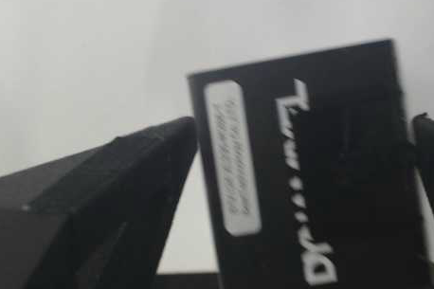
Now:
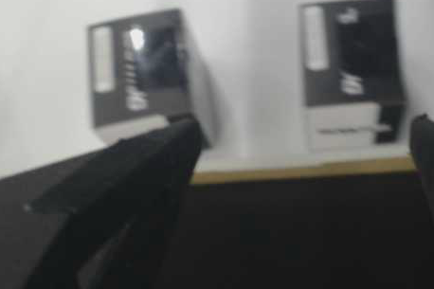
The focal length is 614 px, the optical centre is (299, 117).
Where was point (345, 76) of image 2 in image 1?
out of view
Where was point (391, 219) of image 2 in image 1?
out of view
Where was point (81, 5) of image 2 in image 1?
out of view
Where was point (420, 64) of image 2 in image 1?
out of view
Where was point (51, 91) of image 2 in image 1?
[93, 112]
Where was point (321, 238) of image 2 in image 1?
out of view
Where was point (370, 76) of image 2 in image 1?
out of view
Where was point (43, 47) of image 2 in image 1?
[66, 26]
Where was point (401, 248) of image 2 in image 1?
out of view
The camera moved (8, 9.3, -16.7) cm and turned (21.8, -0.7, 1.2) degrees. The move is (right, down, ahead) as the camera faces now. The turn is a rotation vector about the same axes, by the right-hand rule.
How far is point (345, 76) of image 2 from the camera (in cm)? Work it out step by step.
In image 1: out of view, so can't triangulate
Depth by eye: about 29.3 cm
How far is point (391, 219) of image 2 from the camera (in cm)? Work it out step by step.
In image 1: out of view, so can't triangulate
Depth by eye: about 33.3 cm
